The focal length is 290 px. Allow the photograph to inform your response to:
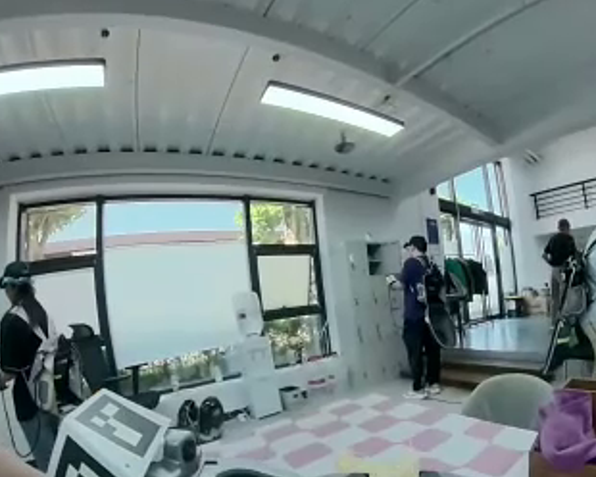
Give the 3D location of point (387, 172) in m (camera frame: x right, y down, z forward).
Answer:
(1.239, -1.004, 4.217)

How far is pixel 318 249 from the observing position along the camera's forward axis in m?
4.257

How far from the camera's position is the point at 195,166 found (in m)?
3.466

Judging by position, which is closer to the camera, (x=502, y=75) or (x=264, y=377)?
(x=502, y=75)

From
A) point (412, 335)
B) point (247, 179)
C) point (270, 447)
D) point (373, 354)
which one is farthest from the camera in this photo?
point (247, 179)

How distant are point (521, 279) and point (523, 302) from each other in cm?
58.5

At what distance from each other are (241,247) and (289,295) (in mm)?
877

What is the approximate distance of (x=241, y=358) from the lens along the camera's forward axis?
118.27 inches

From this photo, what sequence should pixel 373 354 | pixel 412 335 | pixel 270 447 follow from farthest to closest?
pixel 373 354 > pixel 412 335 > pixel 270 447

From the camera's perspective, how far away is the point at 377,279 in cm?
355.5

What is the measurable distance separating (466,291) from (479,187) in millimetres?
2705

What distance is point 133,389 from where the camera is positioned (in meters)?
2.474

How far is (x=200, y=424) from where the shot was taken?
2339mm

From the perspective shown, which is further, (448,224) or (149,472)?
(448,224)

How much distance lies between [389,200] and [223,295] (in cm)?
277.9

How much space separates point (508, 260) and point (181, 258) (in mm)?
6314

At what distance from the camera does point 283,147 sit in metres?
3.546

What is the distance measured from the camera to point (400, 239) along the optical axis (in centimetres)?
444.0

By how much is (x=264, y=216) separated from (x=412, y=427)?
3.744 meters

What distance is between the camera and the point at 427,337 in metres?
2.825

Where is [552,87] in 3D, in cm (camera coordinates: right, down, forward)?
(217.0, -163.7, 206.9)

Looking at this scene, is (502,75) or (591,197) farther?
(591,197)

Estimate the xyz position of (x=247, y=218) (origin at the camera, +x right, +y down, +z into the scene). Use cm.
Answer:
(-64.4, -26.0, 394.6)
